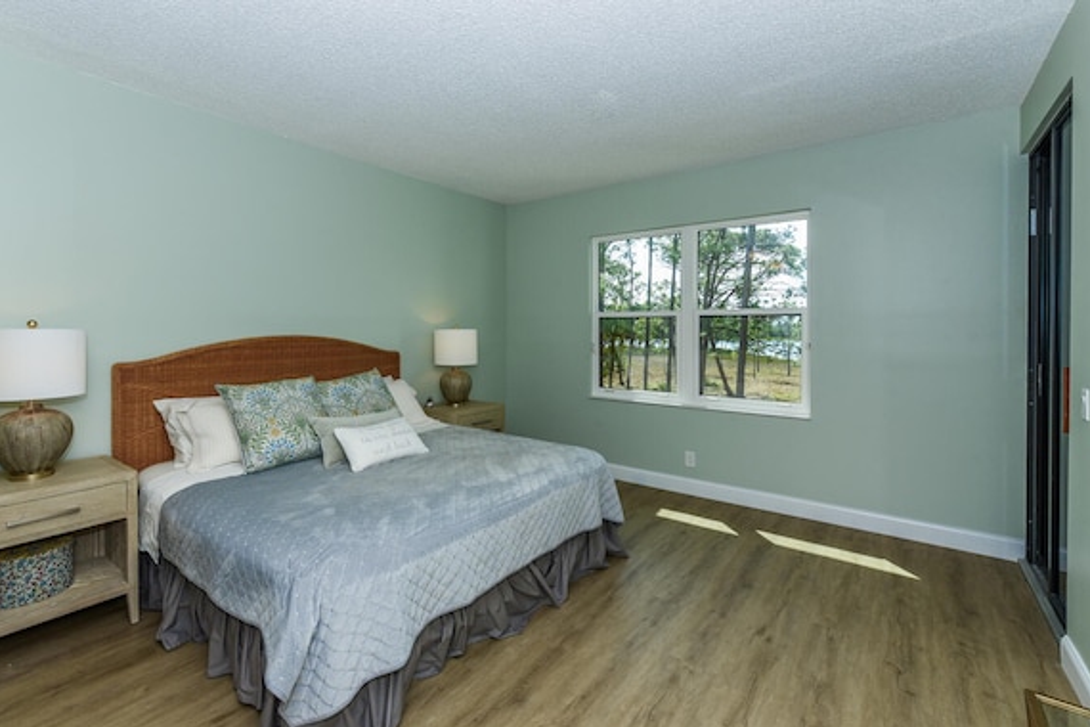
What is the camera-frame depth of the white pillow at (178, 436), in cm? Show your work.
Edge pixels: (183, 397), (176, 465)
True span across the view ≈ 34.4 cm
Span in the image = √((183 - 176)² + (465 - 397)²) = 68 px
Focal length ≈ 560 px
Depth = focal length · true span / span in the image = 560 · 34.4 / 68 = 283.3 cm
